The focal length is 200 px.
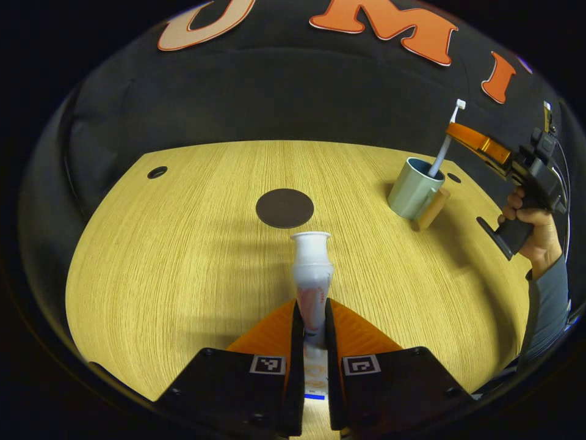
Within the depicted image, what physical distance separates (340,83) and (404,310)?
0.577 m

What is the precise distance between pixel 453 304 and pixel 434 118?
0.609 meters

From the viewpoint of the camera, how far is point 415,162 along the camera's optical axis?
29.8 centimetres

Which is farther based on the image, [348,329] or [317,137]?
[317,137]

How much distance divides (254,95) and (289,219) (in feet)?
1.293

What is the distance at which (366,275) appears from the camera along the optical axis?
0.821ft

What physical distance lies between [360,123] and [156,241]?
0.606 m

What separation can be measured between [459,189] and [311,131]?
19.56 inches

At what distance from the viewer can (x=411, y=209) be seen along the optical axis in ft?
1.009

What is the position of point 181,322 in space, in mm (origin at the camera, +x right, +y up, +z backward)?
(-146, -144, -186)

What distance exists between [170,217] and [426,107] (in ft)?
2.430

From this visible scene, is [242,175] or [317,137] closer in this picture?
[242,175]

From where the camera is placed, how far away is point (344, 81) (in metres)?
0.376

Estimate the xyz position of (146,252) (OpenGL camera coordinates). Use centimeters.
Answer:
(-24.6, -5.7, -25.5)

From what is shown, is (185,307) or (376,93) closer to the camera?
(185,307)

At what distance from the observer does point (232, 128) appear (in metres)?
0.492

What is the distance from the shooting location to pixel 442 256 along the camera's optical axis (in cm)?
26.9

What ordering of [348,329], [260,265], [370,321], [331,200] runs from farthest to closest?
[331,200], [260,265], [370,321], [348,329]

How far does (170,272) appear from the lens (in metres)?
0.235

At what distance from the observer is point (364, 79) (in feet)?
1.193

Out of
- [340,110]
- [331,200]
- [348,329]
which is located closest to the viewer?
[348,329]

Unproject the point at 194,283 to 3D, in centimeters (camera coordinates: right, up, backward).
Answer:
(-13.6, -9.5, -22.9)

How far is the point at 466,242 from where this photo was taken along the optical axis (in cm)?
28.7
